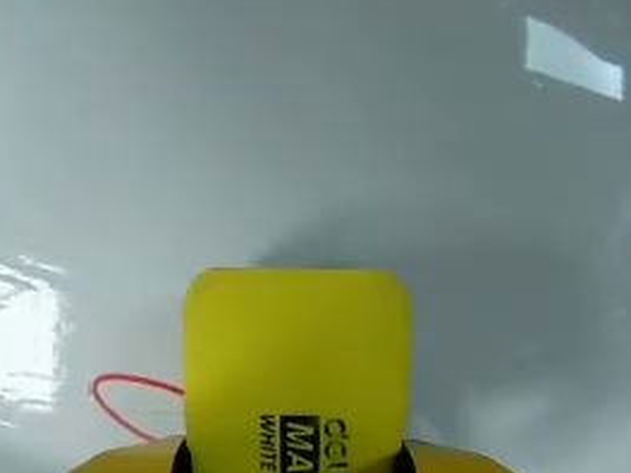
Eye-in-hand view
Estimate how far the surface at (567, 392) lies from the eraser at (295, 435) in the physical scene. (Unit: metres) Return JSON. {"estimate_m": 0.113}
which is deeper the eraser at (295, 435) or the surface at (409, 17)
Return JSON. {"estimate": "surface at (409, 17)"}
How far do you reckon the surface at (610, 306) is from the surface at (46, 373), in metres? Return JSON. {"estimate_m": 0.194}
